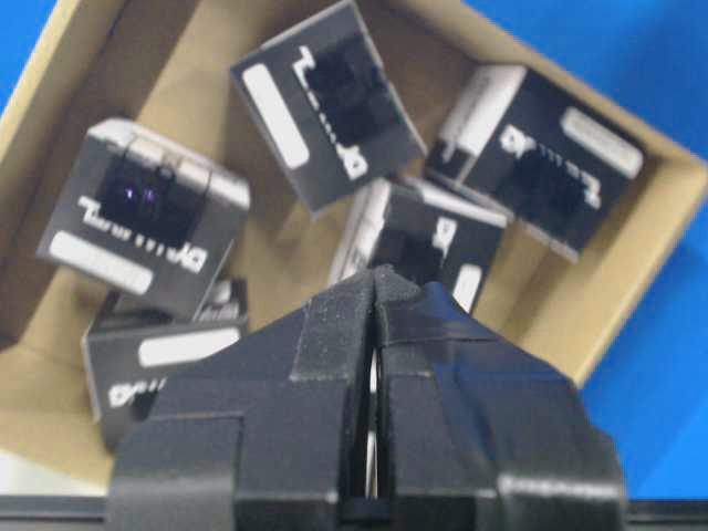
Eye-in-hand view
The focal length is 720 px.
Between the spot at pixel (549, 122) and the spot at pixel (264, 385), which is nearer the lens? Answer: spot at pixel (264, 385)
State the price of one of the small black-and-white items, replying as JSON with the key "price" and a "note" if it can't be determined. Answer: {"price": null, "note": "The price can't be told from the photo."}
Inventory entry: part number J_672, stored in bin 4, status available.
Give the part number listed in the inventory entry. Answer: J_672
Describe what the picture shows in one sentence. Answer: A black gripper reaches over an open cardboard box holding several small black-and-white boxes with white labels, set on a blue surface.
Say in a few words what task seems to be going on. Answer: Picking small boxes from a carton
